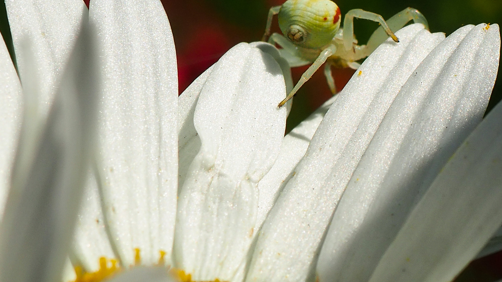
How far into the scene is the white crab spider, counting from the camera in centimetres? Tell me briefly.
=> I'd say 7.6 centimeters.
